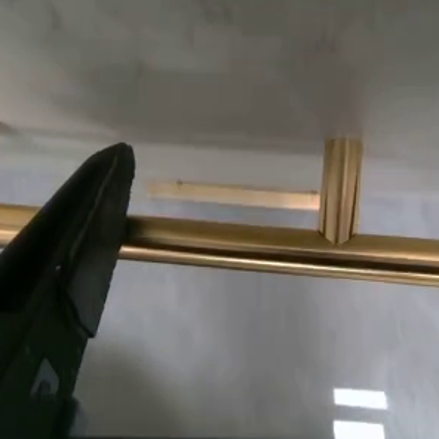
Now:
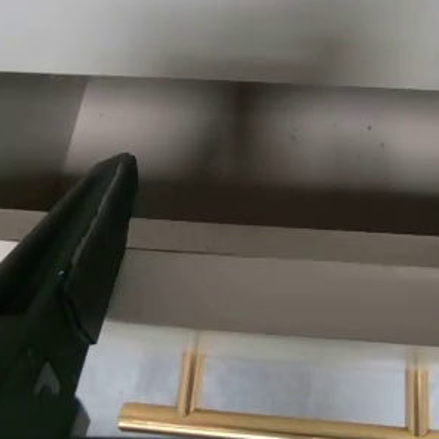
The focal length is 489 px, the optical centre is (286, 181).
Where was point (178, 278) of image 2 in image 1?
out of view
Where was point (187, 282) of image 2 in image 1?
out of view
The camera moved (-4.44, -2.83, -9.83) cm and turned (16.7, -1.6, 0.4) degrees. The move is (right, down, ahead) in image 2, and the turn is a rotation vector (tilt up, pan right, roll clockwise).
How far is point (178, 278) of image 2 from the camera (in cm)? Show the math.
Same point in image 1: out of view, so can't triangulate
Depth ≈ 14.0 cm
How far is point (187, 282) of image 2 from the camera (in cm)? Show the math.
Same point in image 1: out of view, so can't triangulate
Depth ≈ 14.0 cm
